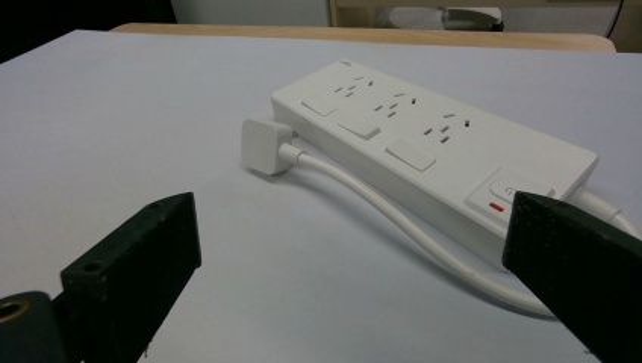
Give me the depth of the surface at (159, 182). Use inches. Digits only.
9.9
what is distance of the surface at (314, 217) to the camera
Use inches. Digits only.
8.1
Depth estimate for the surface at (492, 327), please. Use inches. Digits only.
5.8
How far is the surface at (314, 217) from the surface at (345, 245)? Use inches. Digits only.
1.2
Find which of the surface at (94, 65) and the surface at (15, 209) lies farther from the camera.
surface at (94, 65)
The surface at (218, 212) or the surface at (345, 245): which one is farther away from the camera?
surface at (218, 212)
